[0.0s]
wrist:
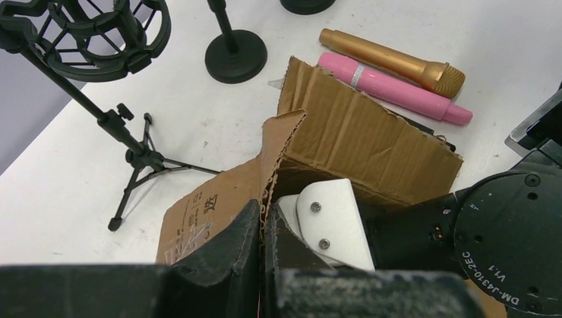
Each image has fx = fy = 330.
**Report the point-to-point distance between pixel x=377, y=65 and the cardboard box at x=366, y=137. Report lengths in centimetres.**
31.6

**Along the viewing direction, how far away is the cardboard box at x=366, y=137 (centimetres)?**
24.7

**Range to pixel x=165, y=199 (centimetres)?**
48.8

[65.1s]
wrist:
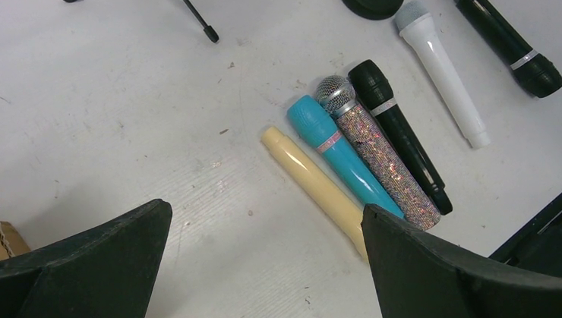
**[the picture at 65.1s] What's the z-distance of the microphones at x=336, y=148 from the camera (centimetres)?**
41.5

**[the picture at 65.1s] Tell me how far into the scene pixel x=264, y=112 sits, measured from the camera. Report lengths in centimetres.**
44.1

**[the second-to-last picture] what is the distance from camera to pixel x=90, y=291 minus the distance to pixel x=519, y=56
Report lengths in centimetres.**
-48.8

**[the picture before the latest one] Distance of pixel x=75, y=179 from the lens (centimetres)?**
52.1

